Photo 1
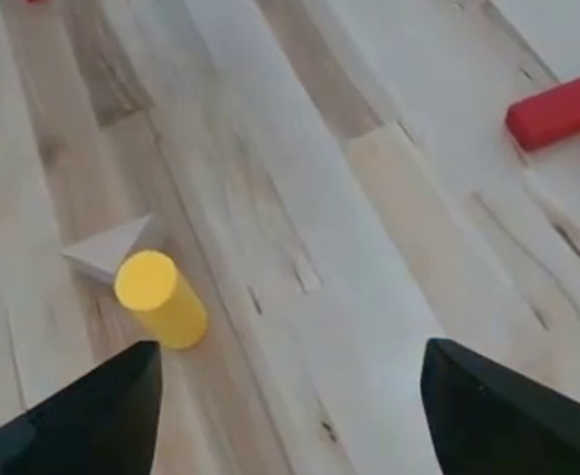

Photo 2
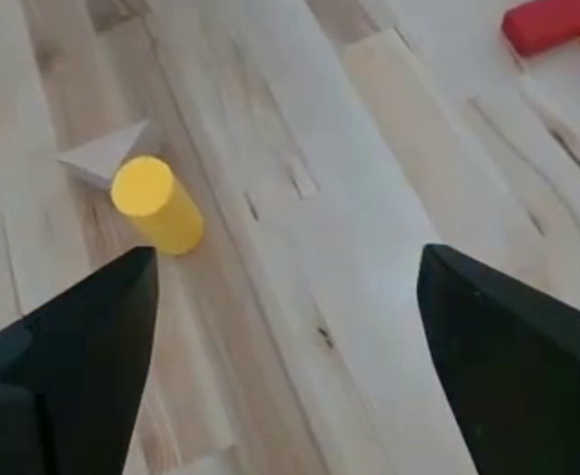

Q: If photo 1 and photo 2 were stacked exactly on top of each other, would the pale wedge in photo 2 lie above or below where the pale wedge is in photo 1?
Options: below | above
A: above
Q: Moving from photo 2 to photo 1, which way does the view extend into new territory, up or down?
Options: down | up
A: up
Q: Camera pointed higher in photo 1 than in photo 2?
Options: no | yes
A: yes
